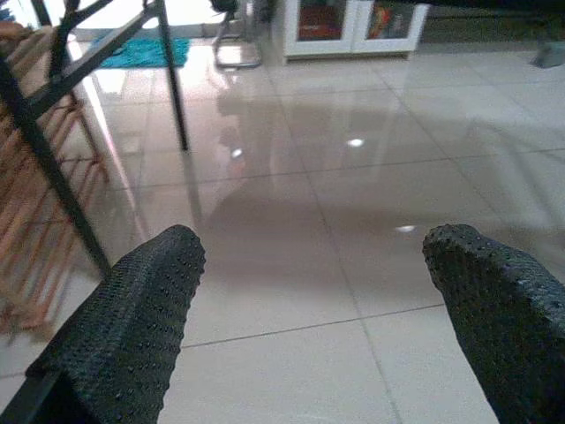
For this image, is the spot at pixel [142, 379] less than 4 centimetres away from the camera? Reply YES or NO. NO
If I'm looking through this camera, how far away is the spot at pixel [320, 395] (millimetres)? 645 millimetres
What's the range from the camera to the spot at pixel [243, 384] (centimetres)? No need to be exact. 65 centimetres
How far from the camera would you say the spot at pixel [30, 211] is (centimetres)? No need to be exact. 65 centimetres
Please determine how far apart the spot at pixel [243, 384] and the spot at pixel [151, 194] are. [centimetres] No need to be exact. 56 centimetres
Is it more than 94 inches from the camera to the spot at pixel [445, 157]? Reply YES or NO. NO
